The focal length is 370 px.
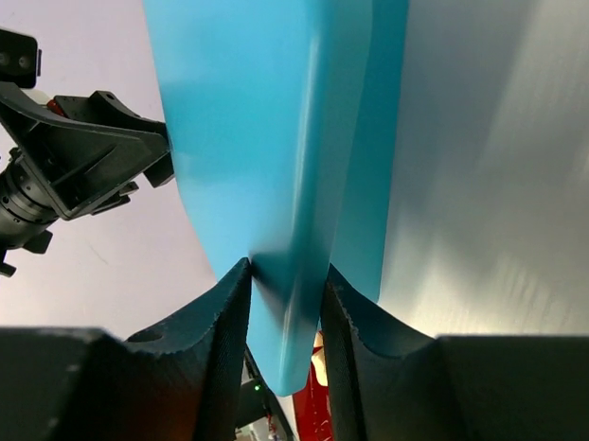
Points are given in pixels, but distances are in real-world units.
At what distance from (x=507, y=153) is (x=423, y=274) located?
6.6cm

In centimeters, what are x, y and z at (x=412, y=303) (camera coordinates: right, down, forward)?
(5.4, 3.8, 17.1)

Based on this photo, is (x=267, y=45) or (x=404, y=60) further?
(x=404, y=60)

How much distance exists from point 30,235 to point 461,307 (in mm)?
350

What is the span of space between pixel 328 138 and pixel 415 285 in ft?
0.344

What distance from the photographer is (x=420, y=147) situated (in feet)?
0.455

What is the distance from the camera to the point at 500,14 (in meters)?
0.097

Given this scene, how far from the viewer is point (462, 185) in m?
0.125

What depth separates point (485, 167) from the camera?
0.114 meters

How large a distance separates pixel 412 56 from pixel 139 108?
2.025 feet

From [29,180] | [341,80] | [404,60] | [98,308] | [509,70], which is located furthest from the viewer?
[98,308]

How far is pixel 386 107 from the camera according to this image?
0.138 m

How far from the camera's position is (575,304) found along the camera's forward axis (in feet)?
0.328

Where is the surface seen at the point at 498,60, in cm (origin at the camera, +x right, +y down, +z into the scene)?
(5.6, -4.4, 10.1)

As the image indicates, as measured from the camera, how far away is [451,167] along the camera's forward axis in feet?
0.418

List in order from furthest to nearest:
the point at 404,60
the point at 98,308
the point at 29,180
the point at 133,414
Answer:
the point at 98,308, the point at 29,180, the point at 404,60, the point at 133,414

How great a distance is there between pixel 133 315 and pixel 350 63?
86.7 centimetres

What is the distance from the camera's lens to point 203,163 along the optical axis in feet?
0.582

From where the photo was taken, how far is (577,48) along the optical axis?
0.084 meters

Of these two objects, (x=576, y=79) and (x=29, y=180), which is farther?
(x=29, y=180)

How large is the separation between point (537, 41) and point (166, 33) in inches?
6.31

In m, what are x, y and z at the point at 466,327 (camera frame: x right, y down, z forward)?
(0.066, 0.041, 0.142)

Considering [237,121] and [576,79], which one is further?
[237,121]
